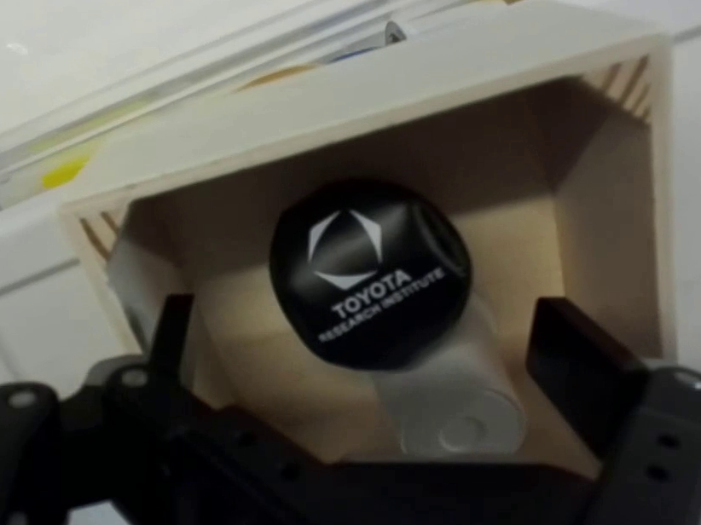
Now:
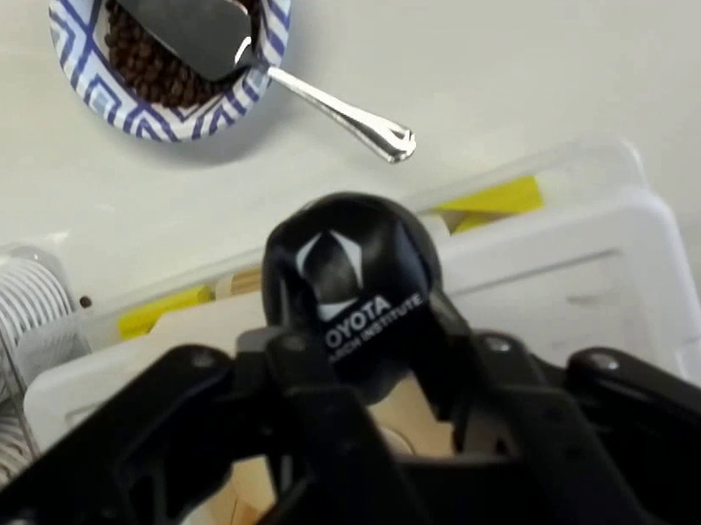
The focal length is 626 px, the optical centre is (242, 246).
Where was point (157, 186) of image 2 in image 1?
out of view
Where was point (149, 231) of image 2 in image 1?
[78, 52]
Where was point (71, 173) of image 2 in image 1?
out of view
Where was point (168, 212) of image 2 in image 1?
[103, 22]
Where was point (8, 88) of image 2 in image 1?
out of view
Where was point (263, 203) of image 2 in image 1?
[239, 2]
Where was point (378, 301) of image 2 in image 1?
moved
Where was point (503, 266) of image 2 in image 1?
[666, 20]
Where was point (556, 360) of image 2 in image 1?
out of view
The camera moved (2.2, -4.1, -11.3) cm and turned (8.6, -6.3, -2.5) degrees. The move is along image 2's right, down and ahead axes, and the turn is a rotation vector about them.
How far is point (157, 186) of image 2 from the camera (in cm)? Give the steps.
Match in image 1: out of view, so can't triangulate
Estimated depth ≈ 43.8 cm
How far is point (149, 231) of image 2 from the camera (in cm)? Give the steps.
Match in image 1: (78, 52)
Lens distortion: small
Corrected for the turn = (78, 52) rotated by (-8.6, 6.3, 2.5) degrees = (160, 149)
Parallax in y = 149 − 231 = -82 px
Pixels from centre = 149 − 246 = -97 px
Depth = (focal length × move down − pixels from centre × move ahead) / parallax = (626 × (-4.1) − (-97) × (-11.3)) / (-82) = (-2566.6 − 1096.1) / (-82) = -3662.7 / (-82) = 44.7 cm
